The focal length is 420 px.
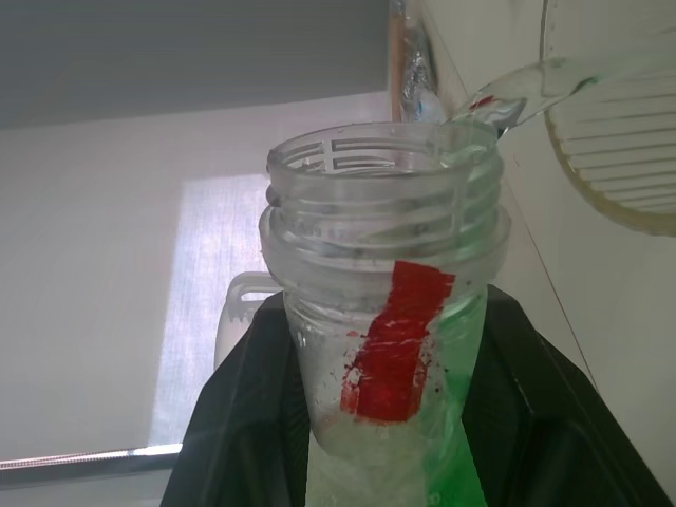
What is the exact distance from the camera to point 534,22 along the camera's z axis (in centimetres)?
24.4

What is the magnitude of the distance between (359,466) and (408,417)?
15mm

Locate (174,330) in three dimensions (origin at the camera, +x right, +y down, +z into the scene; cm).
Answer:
(-30.1, 14.0, 77.2)

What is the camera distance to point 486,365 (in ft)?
0.218

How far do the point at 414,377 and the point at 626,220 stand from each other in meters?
0.170

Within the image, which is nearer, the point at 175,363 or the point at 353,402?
the point at 353,402

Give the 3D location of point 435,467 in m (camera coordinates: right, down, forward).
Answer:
(0.017, 0.037, 0.072)

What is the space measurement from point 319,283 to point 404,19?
1.746 feet

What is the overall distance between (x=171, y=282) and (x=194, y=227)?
0.123m

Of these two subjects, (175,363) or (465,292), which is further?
(175,363)

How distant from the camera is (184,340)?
76.4cm

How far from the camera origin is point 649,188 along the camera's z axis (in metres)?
0.167

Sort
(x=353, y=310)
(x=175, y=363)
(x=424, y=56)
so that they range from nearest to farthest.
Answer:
1. (x=353, y=310)
2. (x=424, y=56)
3. (x=175, y=363)

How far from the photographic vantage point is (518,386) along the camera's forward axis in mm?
59

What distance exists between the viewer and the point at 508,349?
63 millimetres

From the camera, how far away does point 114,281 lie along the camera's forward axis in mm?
803

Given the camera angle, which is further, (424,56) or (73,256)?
(73,256)

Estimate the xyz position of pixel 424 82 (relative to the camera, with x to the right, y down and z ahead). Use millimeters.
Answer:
(94, -186, 452)

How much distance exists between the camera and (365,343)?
6.1 cm

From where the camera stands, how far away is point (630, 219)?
7.04 inches

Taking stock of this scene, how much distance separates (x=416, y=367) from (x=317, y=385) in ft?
0.054

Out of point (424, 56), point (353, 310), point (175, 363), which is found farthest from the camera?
point (175, 363)

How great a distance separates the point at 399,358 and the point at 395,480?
0.026 metres
